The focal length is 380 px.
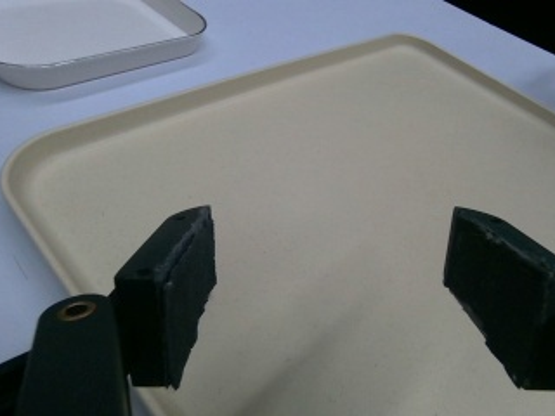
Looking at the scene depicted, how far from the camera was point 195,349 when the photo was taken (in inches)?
5.92

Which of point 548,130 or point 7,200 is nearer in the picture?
point 7,200

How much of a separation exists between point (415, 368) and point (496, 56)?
1.337 ft

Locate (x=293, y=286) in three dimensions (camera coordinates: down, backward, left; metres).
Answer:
(0.037, -0.176, -0.008)

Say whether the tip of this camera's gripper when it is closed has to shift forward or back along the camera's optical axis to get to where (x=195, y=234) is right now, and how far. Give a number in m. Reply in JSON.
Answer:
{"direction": "back", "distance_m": 0.027}

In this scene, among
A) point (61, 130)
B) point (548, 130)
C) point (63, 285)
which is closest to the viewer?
point (63, 285)

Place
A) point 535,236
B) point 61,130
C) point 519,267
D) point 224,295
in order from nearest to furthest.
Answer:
point 519,267
point 224,295
point 61,130
point 535,236

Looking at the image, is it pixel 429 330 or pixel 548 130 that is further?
pixel 548 130

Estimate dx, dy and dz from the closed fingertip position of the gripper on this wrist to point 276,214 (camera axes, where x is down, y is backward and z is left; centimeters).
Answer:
(-0.4, -9.0, 1.6)

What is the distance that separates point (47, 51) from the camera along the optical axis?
0.262 m

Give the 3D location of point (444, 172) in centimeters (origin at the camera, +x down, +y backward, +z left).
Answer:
(-2.5, -25.6, -11.7)

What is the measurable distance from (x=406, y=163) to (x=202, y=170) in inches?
5.38

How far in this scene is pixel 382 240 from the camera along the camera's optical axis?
0.671 feet

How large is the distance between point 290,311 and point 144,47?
8.08 inches

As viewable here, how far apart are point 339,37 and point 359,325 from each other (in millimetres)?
300

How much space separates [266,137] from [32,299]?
15.0 cm

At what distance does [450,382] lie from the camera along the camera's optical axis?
0.521ft

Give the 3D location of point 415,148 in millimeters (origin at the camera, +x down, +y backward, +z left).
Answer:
(-43, -267, -100)

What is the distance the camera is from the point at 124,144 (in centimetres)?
21.6

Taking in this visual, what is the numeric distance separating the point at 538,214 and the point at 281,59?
0.748 ft

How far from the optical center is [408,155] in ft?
0.855

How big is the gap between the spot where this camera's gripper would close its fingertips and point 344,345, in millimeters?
73

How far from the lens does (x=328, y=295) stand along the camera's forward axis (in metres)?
0.176

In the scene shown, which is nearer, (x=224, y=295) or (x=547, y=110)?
(x=224, y=295)

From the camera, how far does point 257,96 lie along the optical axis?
10.63 inches

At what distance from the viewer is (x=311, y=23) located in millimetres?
376

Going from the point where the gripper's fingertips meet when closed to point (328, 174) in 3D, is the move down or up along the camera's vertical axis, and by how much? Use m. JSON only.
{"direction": "up", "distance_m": 0.028}
